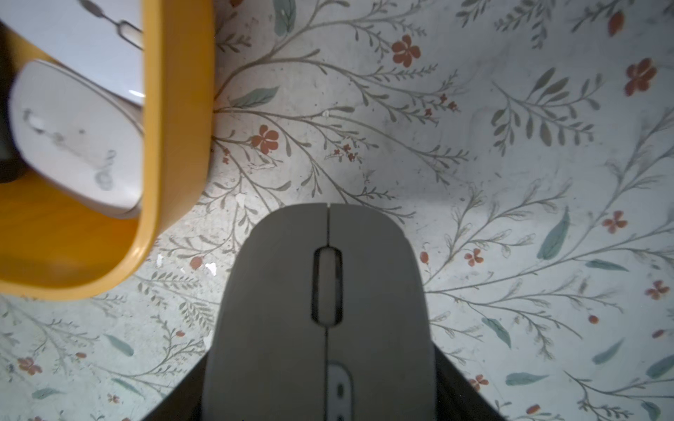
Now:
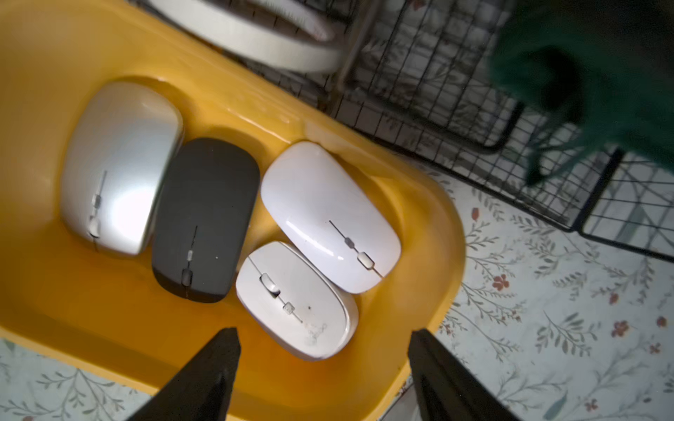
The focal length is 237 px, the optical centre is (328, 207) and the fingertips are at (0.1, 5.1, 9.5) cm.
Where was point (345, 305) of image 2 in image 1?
[136, 119]
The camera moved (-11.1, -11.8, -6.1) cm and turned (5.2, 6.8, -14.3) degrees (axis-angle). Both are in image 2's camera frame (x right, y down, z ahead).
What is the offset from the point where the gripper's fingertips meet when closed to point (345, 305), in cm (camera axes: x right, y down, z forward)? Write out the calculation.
In image 1: (136, 119)
Lens distortion: small
Corrected for the turn = (136, 119) rotated by (-5.2, -6.8, 14.3) degrees = (122, 84)
Shift in x = 122 - 345 = -223 px
Pixels from centre = 122 - 328 = -206 px
Depth = (focal length * move right - pixels from centre * move ahead) / shift = (237 * (-11.1) - (-206) * (-6.1)) / (-223) = (-2630.7 - 1256.6) / (-223) = -3887.3 / (-223) = 17.4 cm
Right of the camera ≈ 1.2 cm
Down from the camera ≈ 6.8 cm
From the fingertips = (right, down, depth) - fingertips = (1.2, 6.8, 17.4) - (0.1, 5.1, 9.5) = (1.1, 1.7, 7.9) cm
Between the fingers? no
